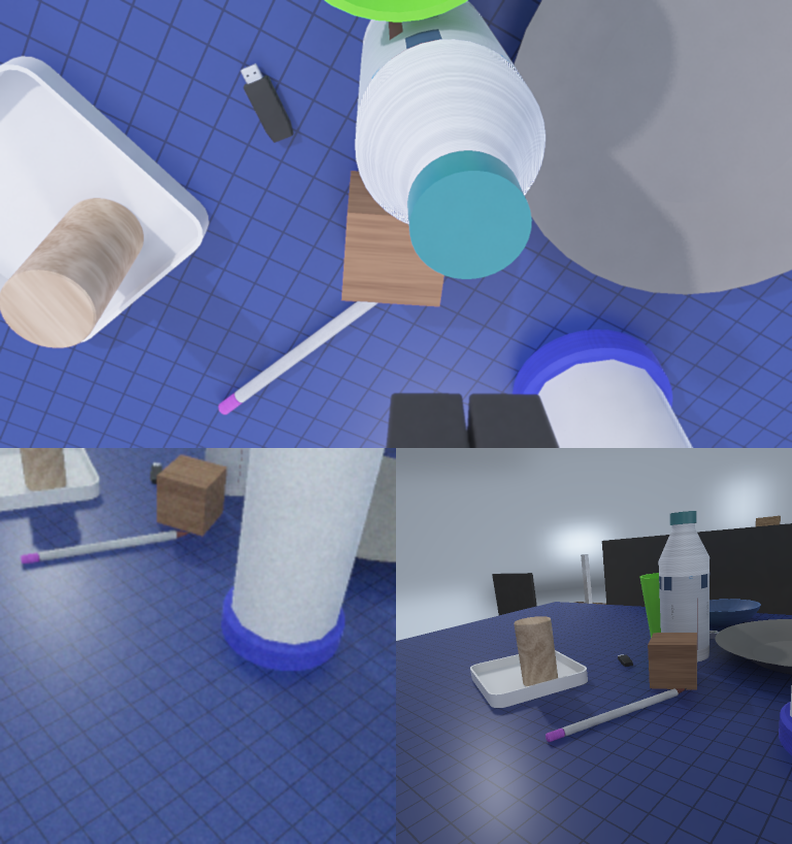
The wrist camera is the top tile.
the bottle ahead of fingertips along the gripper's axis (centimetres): 9.8
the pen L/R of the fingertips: left
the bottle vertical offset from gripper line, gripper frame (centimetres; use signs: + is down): -1.5
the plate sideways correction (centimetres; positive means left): -12.2
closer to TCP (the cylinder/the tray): cylinder
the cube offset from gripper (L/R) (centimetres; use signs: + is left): 1.6
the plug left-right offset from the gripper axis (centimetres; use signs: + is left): 7.1
